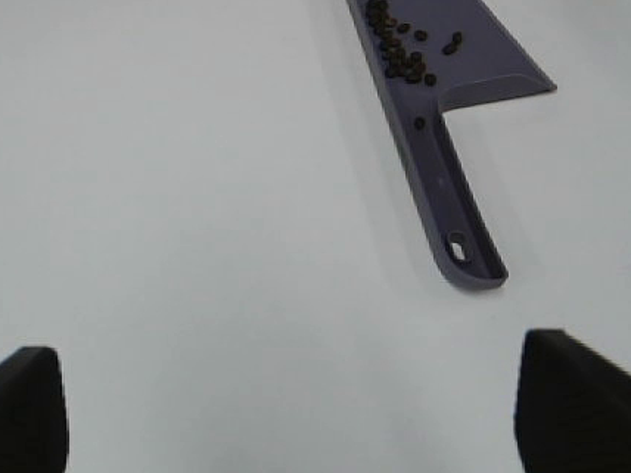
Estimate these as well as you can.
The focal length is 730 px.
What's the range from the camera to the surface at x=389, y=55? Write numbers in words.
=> Four hundred seventy-nine millimetres.
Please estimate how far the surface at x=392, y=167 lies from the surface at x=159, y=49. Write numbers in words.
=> One hundred eighty-eight millimetres.
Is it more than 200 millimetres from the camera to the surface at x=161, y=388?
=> Yes.
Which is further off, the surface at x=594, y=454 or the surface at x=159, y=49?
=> The surface at x=159, y=49.
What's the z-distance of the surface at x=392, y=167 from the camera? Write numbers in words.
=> Four hundred thirty-eight millimetres.
